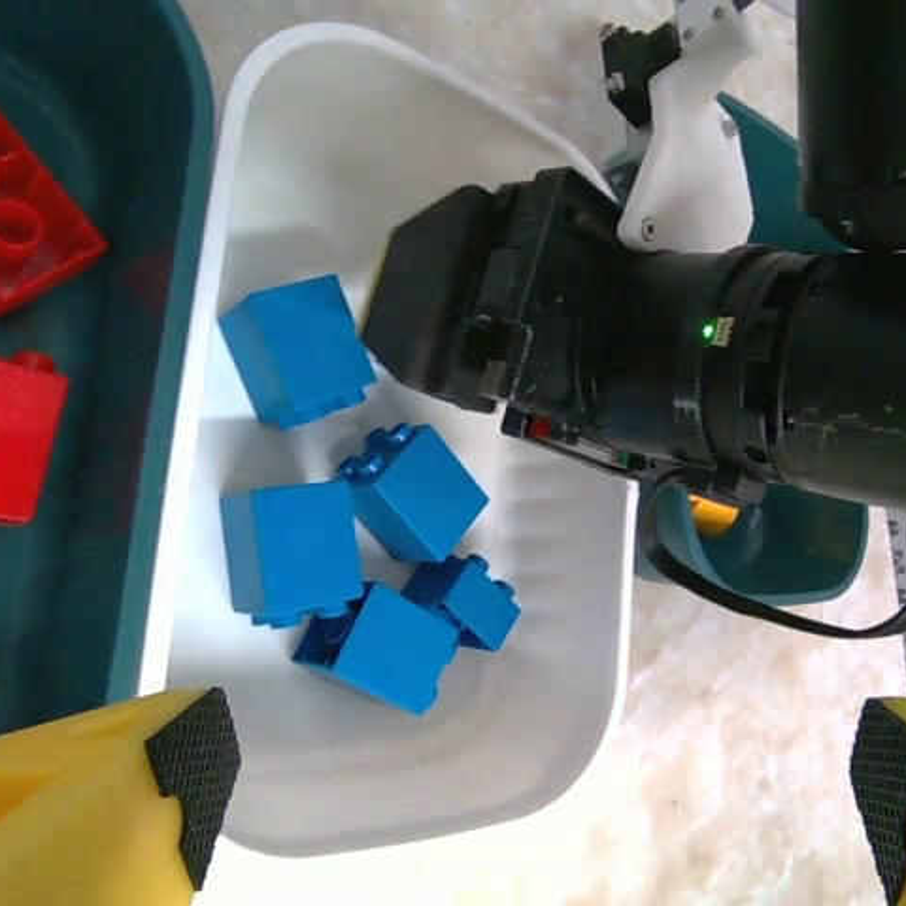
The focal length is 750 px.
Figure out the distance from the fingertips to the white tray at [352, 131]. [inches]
about 10in
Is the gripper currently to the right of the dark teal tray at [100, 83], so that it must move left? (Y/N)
Y
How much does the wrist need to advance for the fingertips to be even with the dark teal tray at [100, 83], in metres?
about 0.16m
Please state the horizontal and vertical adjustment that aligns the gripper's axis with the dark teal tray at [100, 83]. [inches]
left 5in and up 3in
